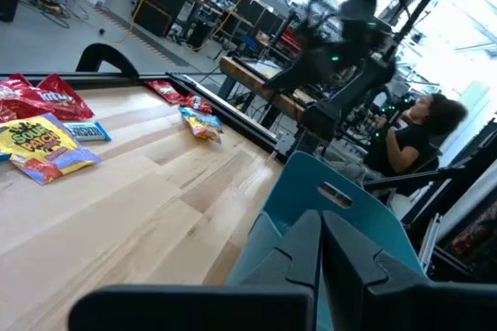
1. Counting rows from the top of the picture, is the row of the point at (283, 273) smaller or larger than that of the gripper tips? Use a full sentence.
The row number is larger for the point at (283, 273).
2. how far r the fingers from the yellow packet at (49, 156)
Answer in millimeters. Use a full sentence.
The distance separating the yellow packet at (49, 156) from the fingertips is 346 mm.
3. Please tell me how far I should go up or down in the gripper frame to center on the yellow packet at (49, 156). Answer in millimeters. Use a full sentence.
For the arm to point straight at the yellow packet at (49, 156), its up/down shift in the end effector's frame is 38 mm down.
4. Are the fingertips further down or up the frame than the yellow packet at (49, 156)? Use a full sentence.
The fingertips are further down in the frame.
